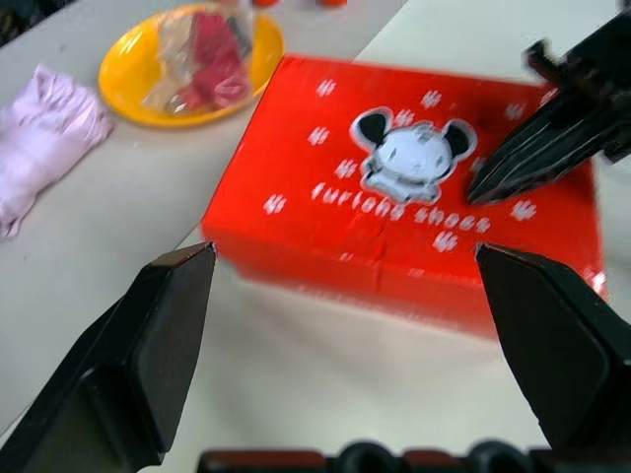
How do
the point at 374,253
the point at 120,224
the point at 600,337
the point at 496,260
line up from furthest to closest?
1. the point at 120,224
2. the point at 374,253
3. the point at 496,260
4. the point at 600,337

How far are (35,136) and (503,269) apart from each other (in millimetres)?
368

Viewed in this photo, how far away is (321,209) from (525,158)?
0.353 ft

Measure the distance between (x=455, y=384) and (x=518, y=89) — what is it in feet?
0.62

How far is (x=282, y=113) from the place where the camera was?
258 millimetres

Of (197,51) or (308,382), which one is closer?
(308,382)

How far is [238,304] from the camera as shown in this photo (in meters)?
0.28

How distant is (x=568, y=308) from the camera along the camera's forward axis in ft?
0.22

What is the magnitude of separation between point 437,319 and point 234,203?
0.14 metres

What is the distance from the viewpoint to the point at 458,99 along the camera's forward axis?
0.25m

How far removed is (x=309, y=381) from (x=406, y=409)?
61 millimetres

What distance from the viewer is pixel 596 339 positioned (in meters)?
0.06

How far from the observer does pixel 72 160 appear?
346 millimetres

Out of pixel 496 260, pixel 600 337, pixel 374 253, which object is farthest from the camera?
pixel 374 253

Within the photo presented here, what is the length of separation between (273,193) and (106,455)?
177 mm

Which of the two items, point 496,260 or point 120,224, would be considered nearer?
point 496,260

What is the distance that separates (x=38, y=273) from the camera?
1.001 feet

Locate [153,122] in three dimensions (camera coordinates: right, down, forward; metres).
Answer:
(-0.147, -0.105, 0.356)

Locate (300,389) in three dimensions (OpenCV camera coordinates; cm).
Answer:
(-0.9, 9.6, 24.3)

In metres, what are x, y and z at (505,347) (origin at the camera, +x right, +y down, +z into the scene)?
(0.043, 0.025, 0.088)

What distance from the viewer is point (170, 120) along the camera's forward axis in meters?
0.36

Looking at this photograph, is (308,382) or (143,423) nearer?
(143,423)

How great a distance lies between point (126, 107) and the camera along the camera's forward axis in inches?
14.67
